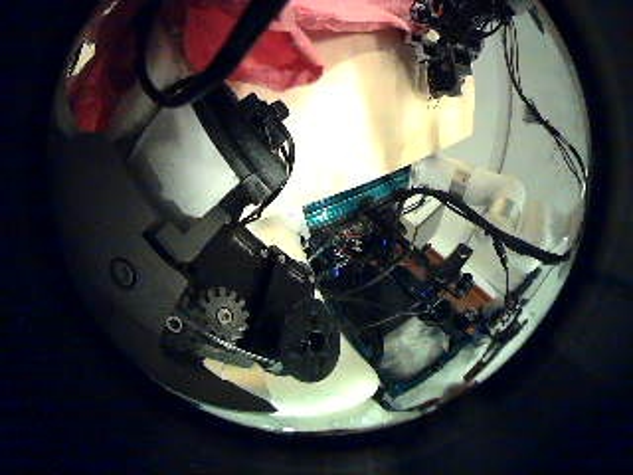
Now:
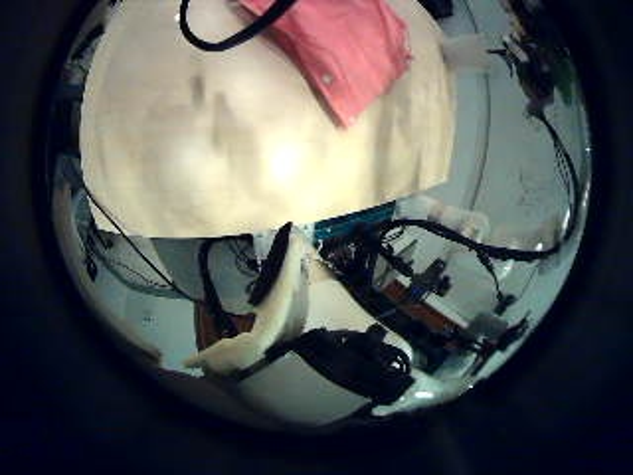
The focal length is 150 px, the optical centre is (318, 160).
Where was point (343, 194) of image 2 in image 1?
[324, 171]
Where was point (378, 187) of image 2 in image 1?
[378, 153]
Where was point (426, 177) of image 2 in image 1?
[446, 131]
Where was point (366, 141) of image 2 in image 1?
[344, 93]
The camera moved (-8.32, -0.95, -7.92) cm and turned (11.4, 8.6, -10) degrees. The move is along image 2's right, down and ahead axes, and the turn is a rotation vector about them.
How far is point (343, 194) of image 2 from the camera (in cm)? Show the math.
Same point in image 1: (324, 171)
Lens distortion: small
Corrected for the turn = (324, 171) rotated by (-11.4, -8.6, 10) degrees = (296, 201)
Parallax in x = 296 - 343 = -47 px
Pixels from centre = 296 - 318 = -22 px
Depth = (focal length * move right - pixels from centre * move ahead) / parallax = (150 * (-8.32) - (-22) * (-7.92)) / (-47) = (-1248 - 174.24) / (-47) = -1422.24 / (-47) = 30.3 cm
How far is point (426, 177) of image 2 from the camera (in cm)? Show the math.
Same point in image 1: (446, 131)
Lens distortion: too large to triangulate
Depth by eye ~ 48.4 cm
